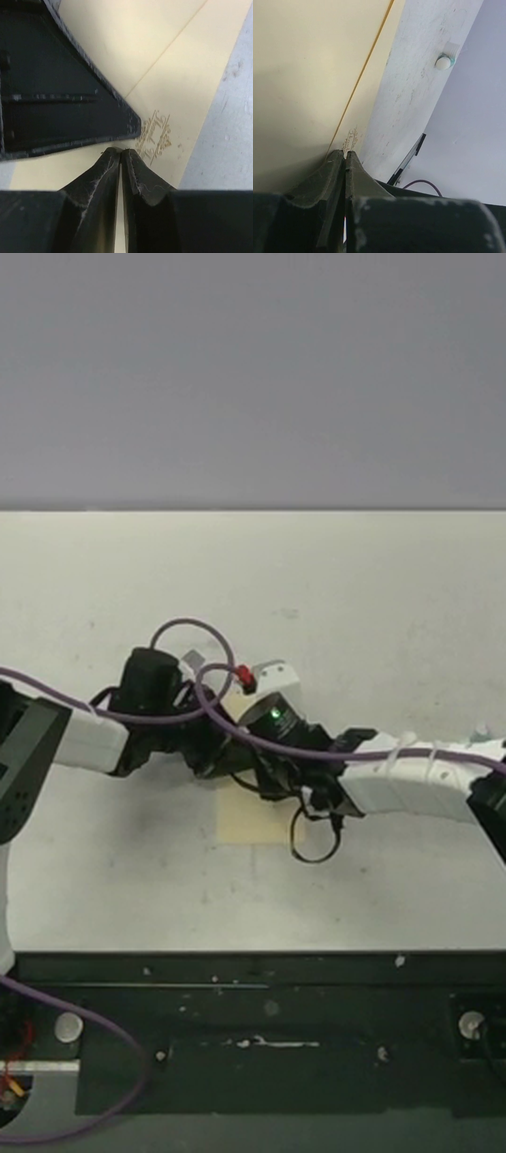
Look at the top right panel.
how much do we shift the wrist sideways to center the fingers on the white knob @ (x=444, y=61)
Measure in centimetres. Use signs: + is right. 13.6
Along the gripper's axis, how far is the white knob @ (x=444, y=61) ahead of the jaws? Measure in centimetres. 20.4
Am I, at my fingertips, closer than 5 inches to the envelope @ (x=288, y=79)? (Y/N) Y
